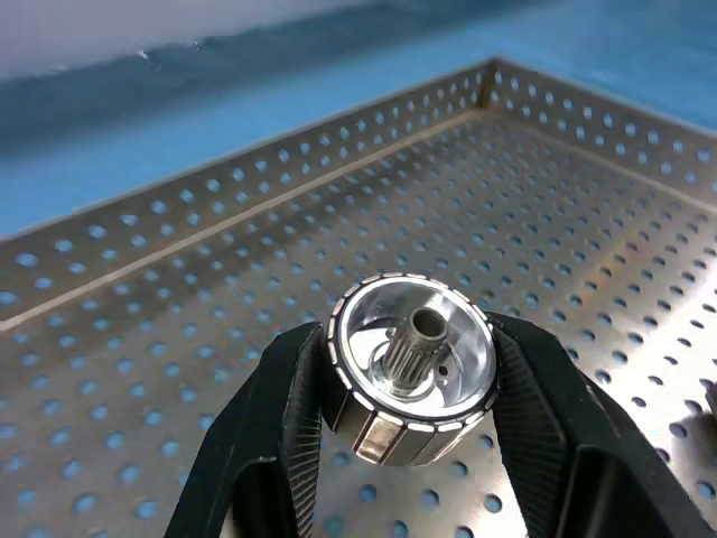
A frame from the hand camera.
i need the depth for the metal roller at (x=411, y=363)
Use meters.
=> 0.086
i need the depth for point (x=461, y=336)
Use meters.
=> 0.098
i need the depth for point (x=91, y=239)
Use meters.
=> 0.195
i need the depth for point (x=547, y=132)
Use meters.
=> 0.324
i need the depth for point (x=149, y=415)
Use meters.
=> 0.163
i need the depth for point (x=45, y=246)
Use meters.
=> 0.184
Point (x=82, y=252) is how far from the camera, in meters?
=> 0.195
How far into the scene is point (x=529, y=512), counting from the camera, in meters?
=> 0.075
